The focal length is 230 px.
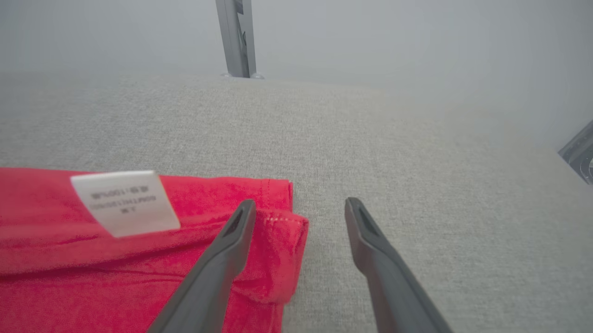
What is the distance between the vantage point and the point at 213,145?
174 millimetres

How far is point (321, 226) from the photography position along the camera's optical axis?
5.20 inches

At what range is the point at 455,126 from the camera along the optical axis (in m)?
0.214

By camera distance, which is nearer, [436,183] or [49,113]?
[436,183]

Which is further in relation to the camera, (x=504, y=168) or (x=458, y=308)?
(x=504, y=168)

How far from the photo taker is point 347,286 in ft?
0.364

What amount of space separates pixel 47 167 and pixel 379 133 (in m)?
0.252

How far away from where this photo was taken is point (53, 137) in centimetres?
17.6

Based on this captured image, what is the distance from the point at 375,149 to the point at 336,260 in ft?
0.331

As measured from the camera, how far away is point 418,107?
23.6 centimetres

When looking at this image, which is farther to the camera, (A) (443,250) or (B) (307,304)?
(A) (443,250)

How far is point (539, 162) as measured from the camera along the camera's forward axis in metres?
0.186

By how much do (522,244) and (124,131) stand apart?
0.291 metres

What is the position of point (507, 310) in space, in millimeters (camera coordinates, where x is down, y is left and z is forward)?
(63, -105, 108)

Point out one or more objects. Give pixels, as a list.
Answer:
- label (125,201)

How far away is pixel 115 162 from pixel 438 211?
0.726 ft

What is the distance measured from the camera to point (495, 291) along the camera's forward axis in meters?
0.114

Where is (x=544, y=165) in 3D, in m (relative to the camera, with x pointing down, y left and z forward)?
(-0.016, -0.210, 0.184)
